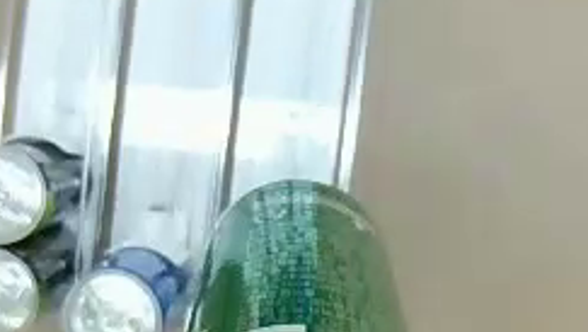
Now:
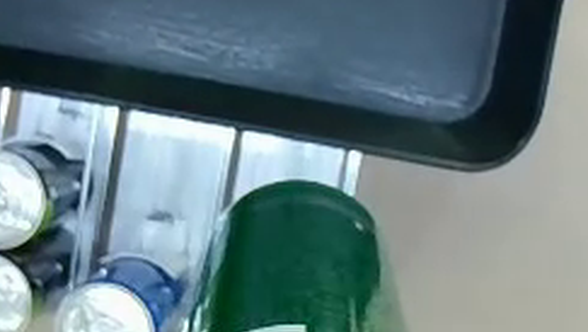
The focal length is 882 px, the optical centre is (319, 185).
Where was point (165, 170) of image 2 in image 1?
[164, 163]
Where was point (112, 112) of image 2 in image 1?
[107, 110]
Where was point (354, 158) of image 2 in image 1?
[348, 146]
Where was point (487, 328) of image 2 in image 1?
[492, 301]
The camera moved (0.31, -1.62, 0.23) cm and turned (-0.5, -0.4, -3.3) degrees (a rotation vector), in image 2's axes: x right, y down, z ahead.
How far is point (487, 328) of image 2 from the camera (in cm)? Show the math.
Same point in image 1: (492, 301)
Lens distortion: small
With the camera's turn undone = (492, 301) rotated by (0.5, 0.4, 3.3) degrees = (491, 303)
Parallax in y = 303 − 328 = -25 px
Pixels from centre = 303 − 185 = 118 px
Depth = (focal length × move down − pixels from centre × move ahead) ÷ parallax = (882 × (-1.62) − 118 × 0.23) ÷ (-25) = (-1428.84 − 27.14) ÷ (-25) = -1455.98 ÷ (-25) = 58.2 cm
